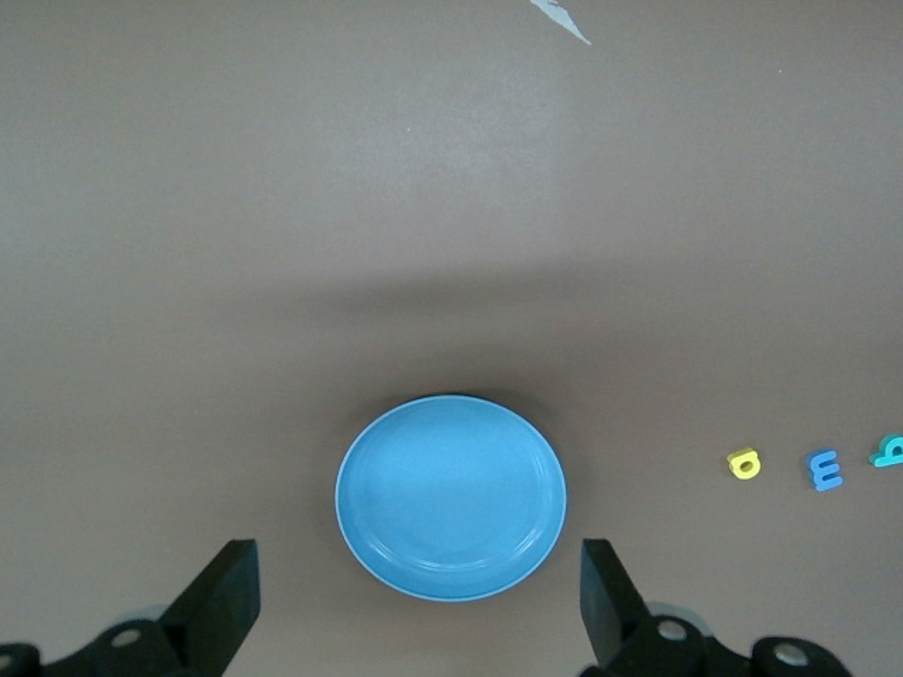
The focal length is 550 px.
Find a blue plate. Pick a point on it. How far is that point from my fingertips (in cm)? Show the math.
Where the fingertips would meet: pixel (421, 551), depth: about 16.4 cm
Blue plate: pixel (453, 497), depth: about 48.7 cm
Forward = object depth - fingertip depth = 48.7 - 16.4 = 32.3 cm
Right of the fingertips: about 0.8 cm
Down from the fingertips: about 7.4 cm
Total distance = sqrt(forward^2 + right^2 + down^2) = sqrt(32.3^2 + 0.8^2 + 7.4^2) = 33.1 cm
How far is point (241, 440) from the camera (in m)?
0.480
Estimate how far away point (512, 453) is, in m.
0.476
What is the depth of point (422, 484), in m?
0.484
